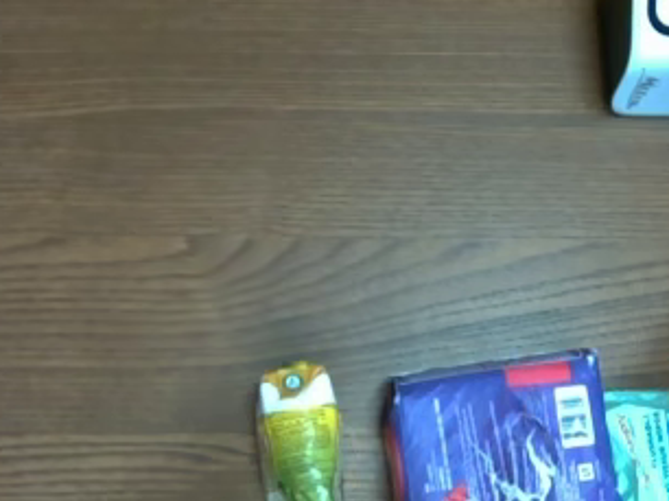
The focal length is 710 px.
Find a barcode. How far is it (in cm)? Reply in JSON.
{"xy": [569, 397], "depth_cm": 39.6}
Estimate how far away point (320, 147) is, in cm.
47.2
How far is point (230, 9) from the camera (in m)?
0.485
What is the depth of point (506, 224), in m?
0.474
